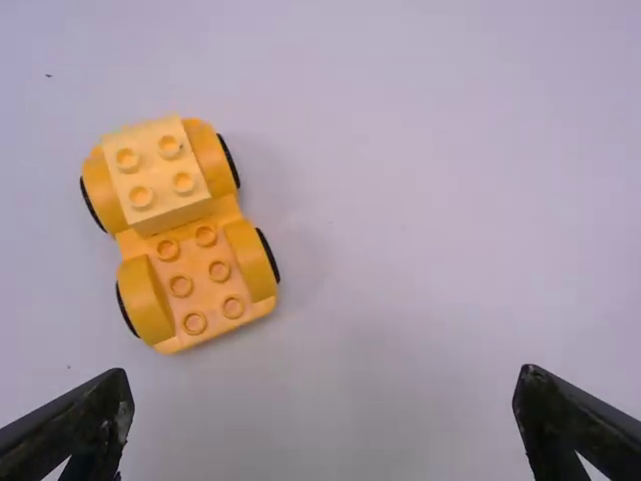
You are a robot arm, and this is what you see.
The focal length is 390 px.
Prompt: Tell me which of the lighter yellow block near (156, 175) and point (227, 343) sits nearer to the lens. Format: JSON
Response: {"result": "lighter yellow block near (156, 175)"}

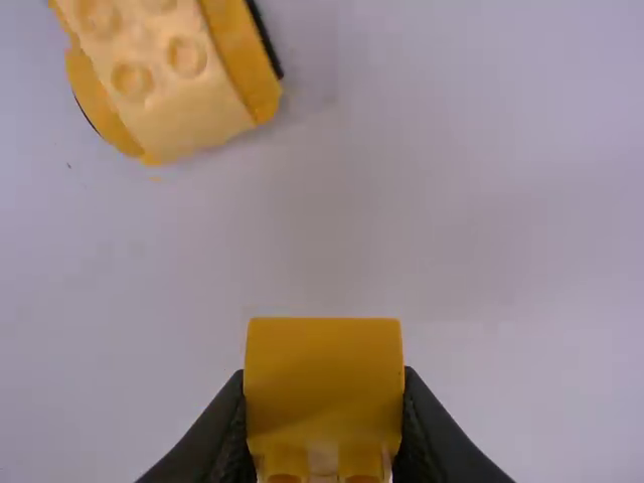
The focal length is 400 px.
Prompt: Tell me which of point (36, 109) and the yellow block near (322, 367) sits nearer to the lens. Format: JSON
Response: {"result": "yellow block near (322, 367)"}

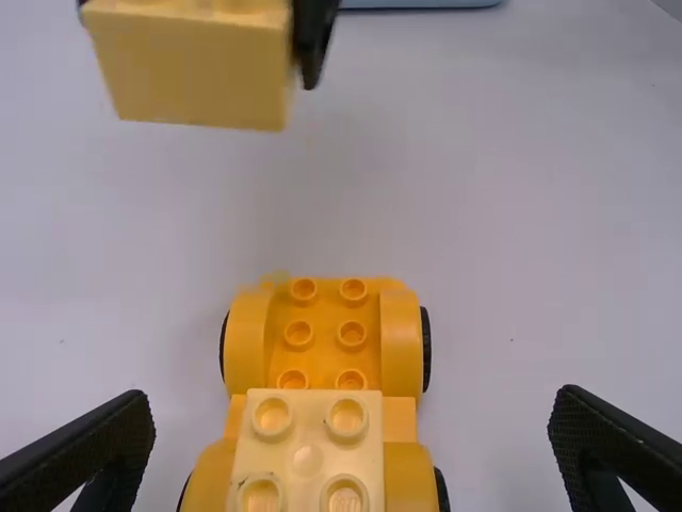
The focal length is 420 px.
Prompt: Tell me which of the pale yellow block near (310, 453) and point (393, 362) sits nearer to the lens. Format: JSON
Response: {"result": "pale yellow block near (310, 453)"}

